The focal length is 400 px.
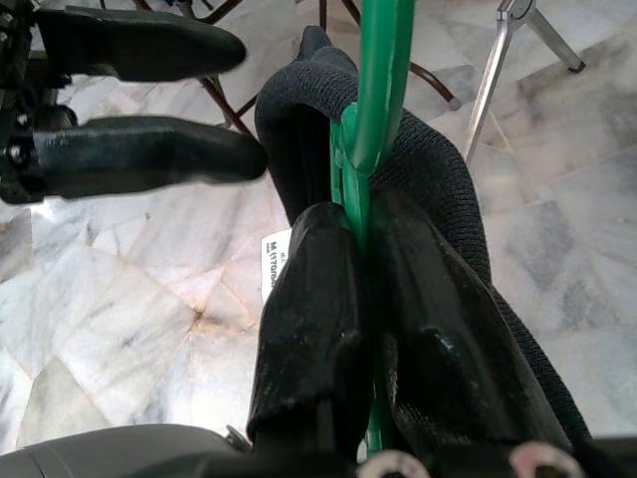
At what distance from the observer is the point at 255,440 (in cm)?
6.7

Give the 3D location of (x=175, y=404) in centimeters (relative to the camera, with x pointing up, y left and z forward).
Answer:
(-40.5, 33.9, 95.8)

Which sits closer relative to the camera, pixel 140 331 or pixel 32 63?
pixel 32 63

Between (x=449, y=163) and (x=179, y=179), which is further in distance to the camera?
(x=179, y=179)

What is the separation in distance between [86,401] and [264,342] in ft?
4.16

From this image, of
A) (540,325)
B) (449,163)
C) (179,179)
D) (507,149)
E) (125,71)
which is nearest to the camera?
(449,163)

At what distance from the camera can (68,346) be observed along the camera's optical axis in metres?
1.26

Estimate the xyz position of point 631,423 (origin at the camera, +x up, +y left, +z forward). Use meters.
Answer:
(-0.290, -0.484, 0.618)

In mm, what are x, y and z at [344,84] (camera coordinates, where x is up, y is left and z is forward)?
(39, -7, 103)

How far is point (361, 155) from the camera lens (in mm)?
67

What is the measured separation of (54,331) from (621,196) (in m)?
1.64

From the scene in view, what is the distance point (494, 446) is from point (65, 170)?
0.429 ft

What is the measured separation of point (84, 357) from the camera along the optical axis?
1.20 meters

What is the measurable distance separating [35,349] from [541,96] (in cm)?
171.1

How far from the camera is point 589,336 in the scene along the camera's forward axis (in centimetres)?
70.8

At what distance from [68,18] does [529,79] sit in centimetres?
122.0

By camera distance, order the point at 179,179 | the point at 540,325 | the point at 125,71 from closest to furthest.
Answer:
the point at 179,179, the point at 125,71, the point at 540,325

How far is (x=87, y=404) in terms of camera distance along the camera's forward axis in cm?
107.9

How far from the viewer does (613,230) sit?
0.80 metres

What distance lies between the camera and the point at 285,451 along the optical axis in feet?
0.21

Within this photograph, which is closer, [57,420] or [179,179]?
[179,179]

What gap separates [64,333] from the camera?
1.30 metres

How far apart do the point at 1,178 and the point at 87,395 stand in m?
1.20
